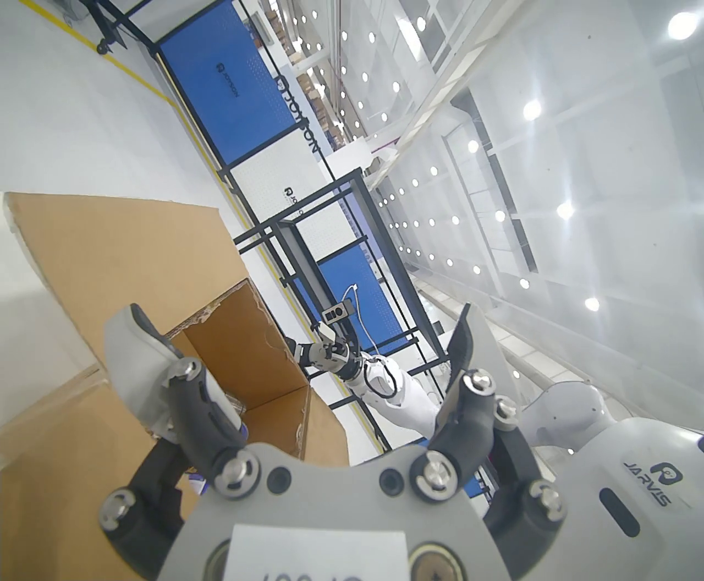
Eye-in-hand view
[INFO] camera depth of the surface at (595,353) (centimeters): 460
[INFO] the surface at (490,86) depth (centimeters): 413
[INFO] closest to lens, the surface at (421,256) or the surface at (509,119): surface at (509,119)
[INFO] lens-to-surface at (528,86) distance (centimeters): 371
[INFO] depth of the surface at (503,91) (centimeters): 402
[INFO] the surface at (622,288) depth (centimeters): 395
